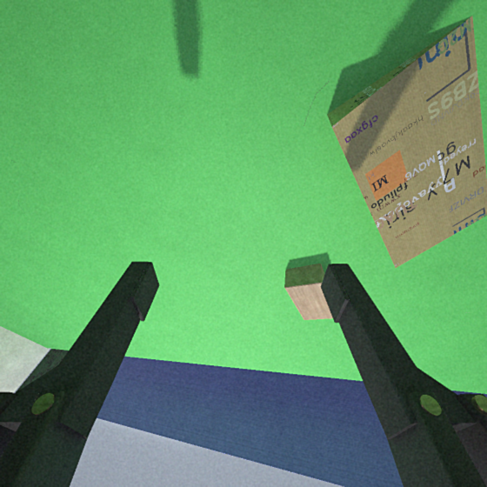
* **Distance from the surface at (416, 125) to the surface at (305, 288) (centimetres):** 15
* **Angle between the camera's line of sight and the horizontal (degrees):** 45
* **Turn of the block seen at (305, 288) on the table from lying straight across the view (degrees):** 62
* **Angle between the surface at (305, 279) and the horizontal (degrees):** 90
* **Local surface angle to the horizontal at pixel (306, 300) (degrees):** 0
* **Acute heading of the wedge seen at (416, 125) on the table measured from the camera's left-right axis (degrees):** 52
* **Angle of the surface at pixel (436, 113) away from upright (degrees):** 67
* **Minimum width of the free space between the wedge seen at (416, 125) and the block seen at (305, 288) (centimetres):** 6
